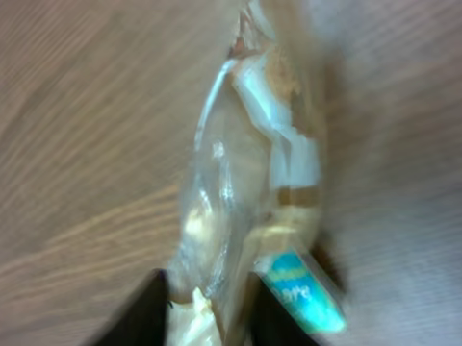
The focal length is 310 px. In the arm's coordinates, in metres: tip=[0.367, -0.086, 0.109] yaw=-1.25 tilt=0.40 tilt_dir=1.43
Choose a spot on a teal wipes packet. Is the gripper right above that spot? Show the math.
Teal wipes packet: at (297, 282)
Spot straight below the gripper: (275, 185)
Gap right in the picture ≈ 0.020 m
Gap up in the picture ≈ -0.052 m
Picture right, in the arm's axes = (cos(yaw), sin(yaw)) = (cos(-1.25), sin(-1.25)) = (0.315, -0.949)
Picture up, in the arm's axes = (-sin(yaw), cos(yaw)) = (0.949, 0.315)
Move = gap right · picture right + gap up · picture up = 0.020 · (0.315, -0.949) + (-0.052) · (0.949, 0.315) = (-0.043, -0.035) m
Goal = tip + move = (0.367, -0.086) + (-0.043, -0.035) = (0.324, -0.121) m
Distance to move = √((-0.043)² + (-0.035)²) = 0.055 m
Lined up (within 0.02 m)? 0.055 ≥ 0.02, so no
